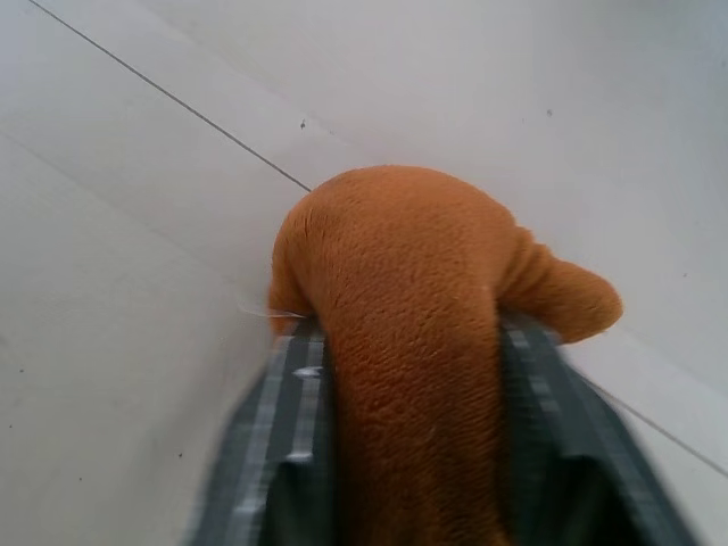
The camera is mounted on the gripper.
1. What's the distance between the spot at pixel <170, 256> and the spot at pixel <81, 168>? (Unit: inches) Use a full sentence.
The distance of the spot at pixel <170, 256> from the spot at pixel <81, 168> is about 1.4 in.
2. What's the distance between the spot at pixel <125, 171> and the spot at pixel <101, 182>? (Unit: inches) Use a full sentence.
The distance of the spot at pixel <125, 171> from the spot at pixel <101, 182> is about 0.3 in.
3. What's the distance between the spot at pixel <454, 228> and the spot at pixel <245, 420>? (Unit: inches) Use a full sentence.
The distance of the spot at pixel <454, 228> from the spot at pixel <245, 420> is about 1.9 in.
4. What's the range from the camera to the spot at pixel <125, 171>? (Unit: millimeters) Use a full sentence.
The spot at pixel <125, 171> appears at a camera distance of 125 mm.
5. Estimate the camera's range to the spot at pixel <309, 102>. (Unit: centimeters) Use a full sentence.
The spot at pixel <309, 102> lies at roughly 14.8 cm from the camera.
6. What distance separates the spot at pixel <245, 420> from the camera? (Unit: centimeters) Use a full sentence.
The camera is separated from the spot at pixel <245, 420> by 6.1 cm.
